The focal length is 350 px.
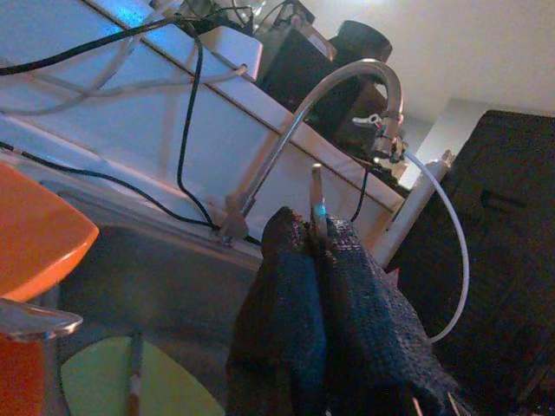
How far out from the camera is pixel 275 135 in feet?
1.84

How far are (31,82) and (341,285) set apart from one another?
47.3 centimetres

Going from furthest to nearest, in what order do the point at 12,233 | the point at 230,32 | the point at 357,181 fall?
the point at 357,181, the point at 230,32, the point at 12,233

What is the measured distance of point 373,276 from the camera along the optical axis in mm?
68

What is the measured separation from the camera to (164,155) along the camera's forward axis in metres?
0.51

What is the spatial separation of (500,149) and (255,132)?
1.331 ft

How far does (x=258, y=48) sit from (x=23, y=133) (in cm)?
30.8

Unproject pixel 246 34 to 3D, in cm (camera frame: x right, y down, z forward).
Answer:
(-4.8, -23.6, 47.0)

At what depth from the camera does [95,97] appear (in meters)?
0.43

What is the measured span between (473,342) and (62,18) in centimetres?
67.1

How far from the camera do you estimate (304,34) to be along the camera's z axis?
65.1cm

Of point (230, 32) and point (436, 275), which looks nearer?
point (230, 32)

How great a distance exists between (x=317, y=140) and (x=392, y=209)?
0.849ft

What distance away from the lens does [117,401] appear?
37.4 cm

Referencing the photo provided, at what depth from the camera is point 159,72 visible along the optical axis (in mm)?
452

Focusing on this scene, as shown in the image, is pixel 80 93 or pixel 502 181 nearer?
pixel 80 93

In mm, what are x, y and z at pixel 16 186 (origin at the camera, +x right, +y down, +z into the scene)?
(-169, -14, 220)

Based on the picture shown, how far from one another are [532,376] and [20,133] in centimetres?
70.4

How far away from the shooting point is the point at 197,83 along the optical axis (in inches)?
16.05

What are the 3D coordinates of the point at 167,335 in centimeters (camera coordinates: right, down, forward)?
(-16.3, 18.2, 49.6)

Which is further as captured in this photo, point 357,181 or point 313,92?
point 357,181

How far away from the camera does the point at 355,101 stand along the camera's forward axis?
64.9 centimetres

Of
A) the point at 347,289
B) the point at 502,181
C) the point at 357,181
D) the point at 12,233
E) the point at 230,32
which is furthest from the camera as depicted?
the point at 357,181
